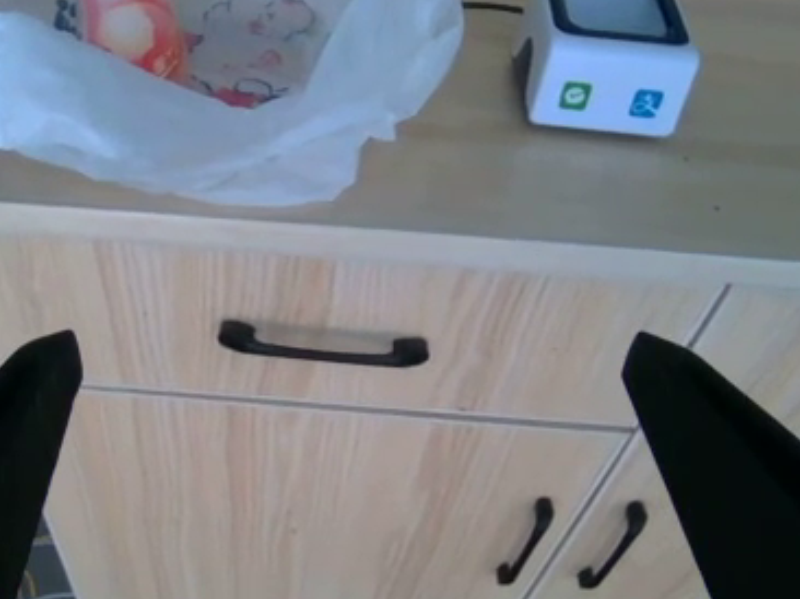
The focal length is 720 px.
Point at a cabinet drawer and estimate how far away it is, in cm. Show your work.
Position in the image: (289, 536)
Endpoints: (62, 552), (522, 588)
Apparent size = sqrt((522 - 62)^2 + (588 - 552)^2) = 461 px
Real size: about 43.6 cm
Distance from the camera = focal length * real size / apparent size = 720 * 43.6 / 461 = 68.1 cm
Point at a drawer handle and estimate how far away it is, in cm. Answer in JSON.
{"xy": [241, 339], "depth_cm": 44.3}
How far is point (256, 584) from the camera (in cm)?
70.4
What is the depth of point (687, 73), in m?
0.446
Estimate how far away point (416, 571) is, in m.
0.669
